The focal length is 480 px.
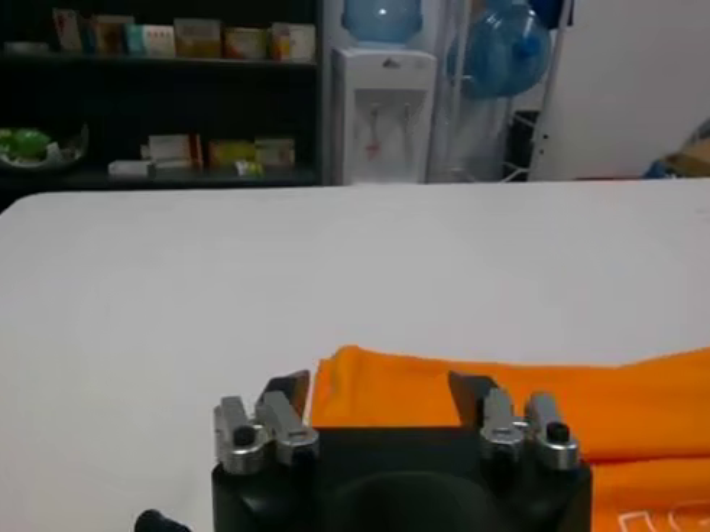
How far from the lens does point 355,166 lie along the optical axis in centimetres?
163.7

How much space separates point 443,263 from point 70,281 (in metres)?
0.331

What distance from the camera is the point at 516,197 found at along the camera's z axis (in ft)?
2.046

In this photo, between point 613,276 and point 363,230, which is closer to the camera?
point 613,276

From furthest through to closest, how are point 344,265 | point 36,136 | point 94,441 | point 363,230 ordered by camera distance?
point 36,136
point 363,230
point 344,265
point 94,441

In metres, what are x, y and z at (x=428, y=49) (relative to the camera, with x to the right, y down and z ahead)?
(0.283, -0.827, 1.817)

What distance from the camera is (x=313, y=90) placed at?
179.4 cm

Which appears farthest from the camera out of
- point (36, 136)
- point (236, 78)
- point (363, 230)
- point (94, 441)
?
point (236, 78)

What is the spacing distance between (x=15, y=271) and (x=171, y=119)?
1527mm

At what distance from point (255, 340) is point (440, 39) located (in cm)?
173.5

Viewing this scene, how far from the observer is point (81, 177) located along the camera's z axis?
5.272 ft

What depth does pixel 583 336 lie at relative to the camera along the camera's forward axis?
36.6 cm

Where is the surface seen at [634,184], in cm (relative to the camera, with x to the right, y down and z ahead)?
(41.1, -12.0, 69.0)

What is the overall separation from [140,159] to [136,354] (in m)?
1.702

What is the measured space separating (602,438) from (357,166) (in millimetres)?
1442

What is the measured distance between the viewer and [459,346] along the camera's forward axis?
0.349m

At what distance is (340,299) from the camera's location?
0.396 metres

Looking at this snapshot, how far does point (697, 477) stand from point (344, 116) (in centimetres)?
143.9

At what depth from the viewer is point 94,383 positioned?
29.9 centimetres

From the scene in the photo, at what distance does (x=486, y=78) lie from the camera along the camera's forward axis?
1.562 metres

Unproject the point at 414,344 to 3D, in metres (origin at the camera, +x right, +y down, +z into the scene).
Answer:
(0.043, 0.058, 0.348)

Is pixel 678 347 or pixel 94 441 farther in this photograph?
pixel 678 347

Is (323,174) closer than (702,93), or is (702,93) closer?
(323,174)
